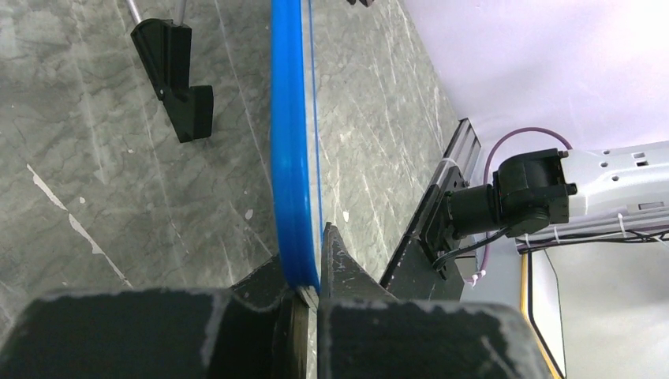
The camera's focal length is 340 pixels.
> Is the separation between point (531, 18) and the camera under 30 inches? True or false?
true
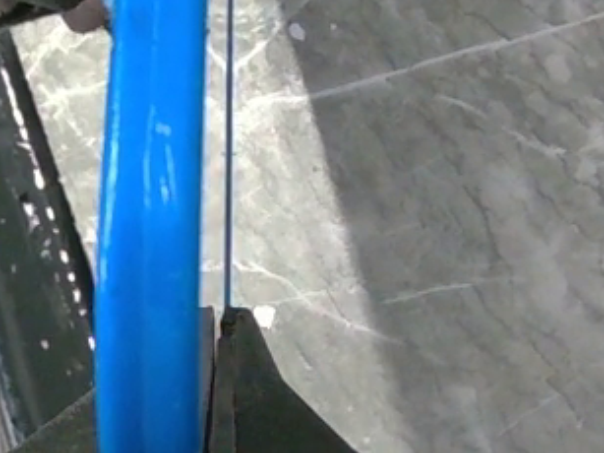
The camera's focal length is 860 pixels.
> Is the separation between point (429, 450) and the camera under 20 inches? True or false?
true
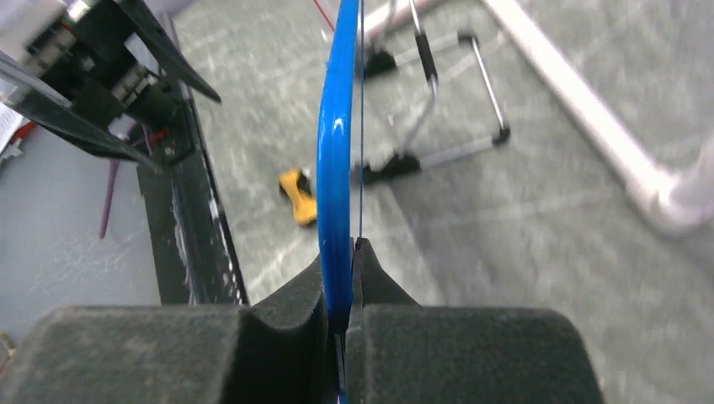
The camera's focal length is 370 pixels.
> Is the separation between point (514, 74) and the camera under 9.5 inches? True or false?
false
